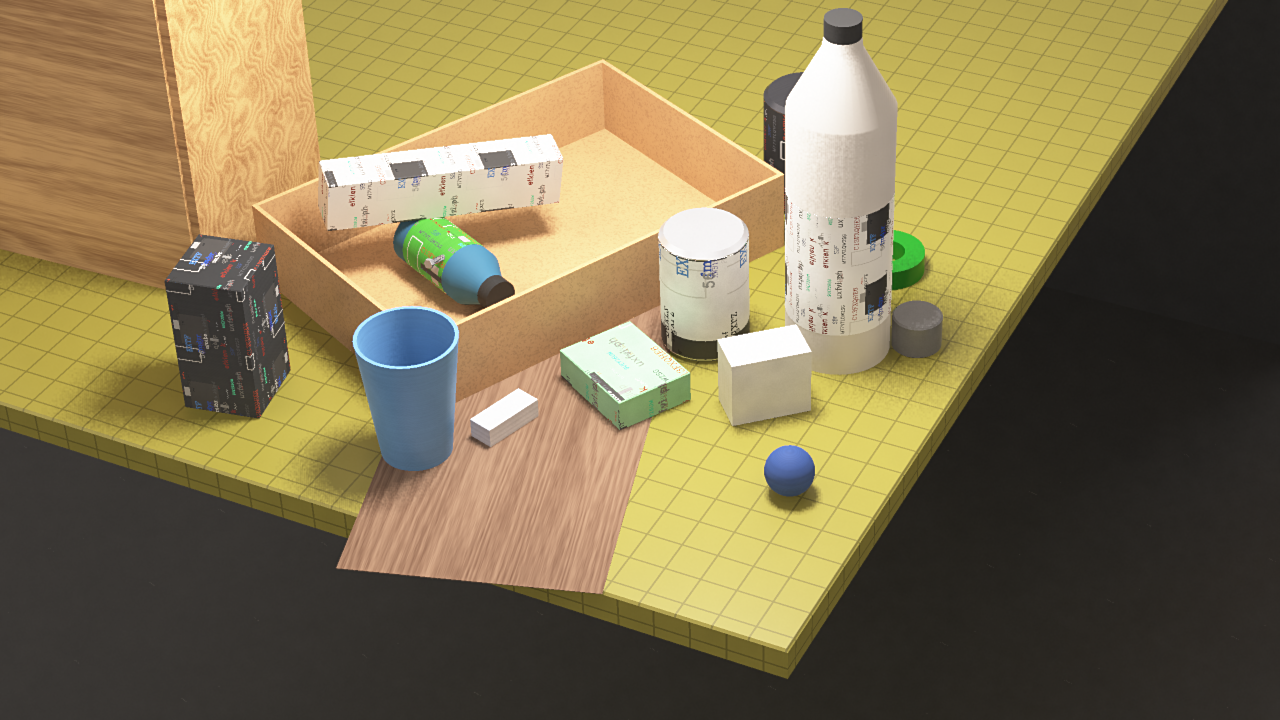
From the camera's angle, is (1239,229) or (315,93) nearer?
(315,93)

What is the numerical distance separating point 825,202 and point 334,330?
1.460 feet

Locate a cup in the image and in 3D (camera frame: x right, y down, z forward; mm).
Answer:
(410, 383), at (-176, 18, 2032)

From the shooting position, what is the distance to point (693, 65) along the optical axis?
2.593 metres

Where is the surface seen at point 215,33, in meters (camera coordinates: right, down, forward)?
(-0.355, -0.273, 2.208)

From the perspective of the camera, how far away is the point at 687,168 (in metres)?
2.406

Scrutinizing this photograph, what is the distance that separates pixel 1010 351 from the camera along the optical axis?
3.704 m

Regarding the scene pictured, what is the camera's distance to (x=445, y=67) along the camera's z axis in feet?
8.542

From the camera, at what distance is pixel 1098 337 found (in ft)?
12.218

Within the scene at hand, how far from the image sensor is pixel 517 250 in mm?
2337

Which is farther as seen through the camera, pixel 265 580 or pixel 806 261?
pixel 265 580

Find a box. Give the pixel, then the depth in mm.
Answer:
(228, 325), 2106 mm

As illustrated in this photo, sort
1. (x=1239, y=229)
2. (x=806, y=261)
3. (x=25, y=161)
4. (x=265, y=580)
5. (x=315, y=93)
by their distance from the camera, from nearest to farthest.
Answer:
(x=806, y=261) → (x=25, y=161) → (x=315, y=93) → (x=265, y=580) → (x=1239, y=229)

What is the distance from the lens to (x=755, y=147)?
246.8 cm

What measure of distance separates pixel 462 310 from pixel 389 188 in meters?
0.121

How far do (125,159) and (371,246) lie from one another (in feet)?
0.775

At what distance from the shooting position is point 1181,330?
373.2 centimetres

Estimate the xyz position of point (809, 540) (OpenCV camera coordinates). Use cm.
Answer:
(12.9, 13.8, 201.6)

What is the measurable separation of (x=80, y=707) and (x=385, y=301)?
3.660ft
